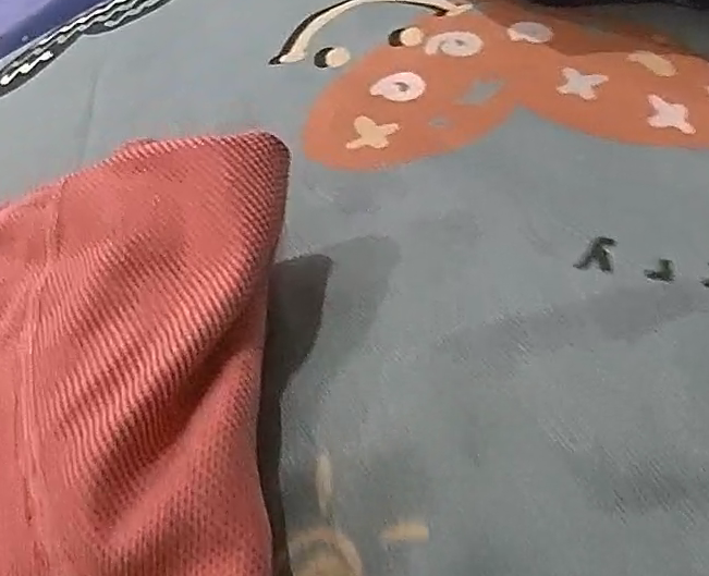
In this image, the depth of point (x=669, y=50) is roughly 21.5 centimeters.
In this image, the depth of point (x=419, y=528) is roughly 11.8 centimeters.
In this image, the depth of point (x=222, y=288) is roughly 14.1 centimeters.
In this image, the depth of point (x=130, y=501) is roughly 11.3 centimeters.
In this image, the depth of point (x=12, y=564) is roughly 10.8 centimeters.
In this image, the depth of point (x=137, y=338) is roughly 13.7 centimeters.
